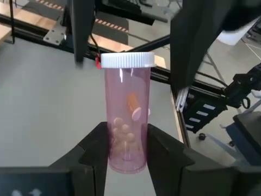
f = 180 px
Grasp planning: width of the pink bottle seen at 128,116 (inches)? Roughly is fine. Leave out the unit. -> 1
